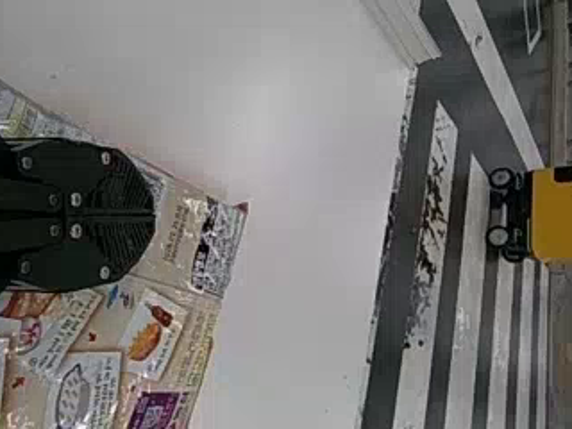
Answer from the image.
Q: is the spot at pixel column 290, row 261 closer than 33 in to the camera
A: Yep
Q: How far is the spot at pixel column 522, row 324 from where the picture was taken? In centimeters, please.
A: The camera is separated from the spot at pixel column 522, row 324 by 411.7 cm.
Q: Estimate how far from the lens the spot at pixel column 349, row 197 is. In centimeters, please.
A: The estimated depth of the spot at pixel column 349, row 197 from the camera is 43.2 cm.
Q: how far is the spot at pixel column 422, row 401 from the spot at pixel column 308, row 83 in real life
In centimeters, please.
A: The spot at pixel column 308, row 83 and the spot at pixel column 422, row 401 are 239.4 cm apart.
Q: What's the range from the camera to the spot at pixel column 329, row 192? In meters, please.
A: Along the camera's viewing axis, the spot at pixel column 329, row 192 is 0.406 m out.
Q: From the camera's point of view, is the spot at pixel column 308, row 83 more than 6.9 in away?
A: Yep
